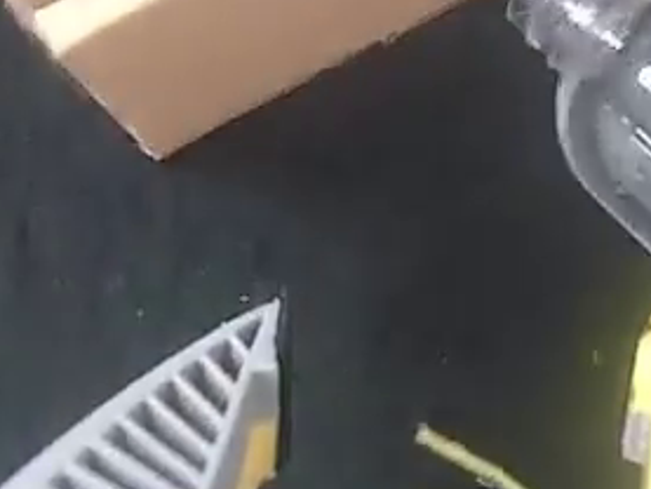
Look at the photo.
Q1. whats closer to the camera the spot at (149,83) or the spot at (3,95)
A1. The spot at (149,83).

Q2. Compare the depth of the spot at (142,38) and the spot at (551,450). Which is farther?
A2. The spot at (551,450).

Q3. Please tell me the depth of the spot at (405,379) as seen from the camera. Use cm.
A3. Around 19.0 centimetres.

Q4. Is the spot at (499,236) less than 40 centimetres from the camera?
A4. Yes.

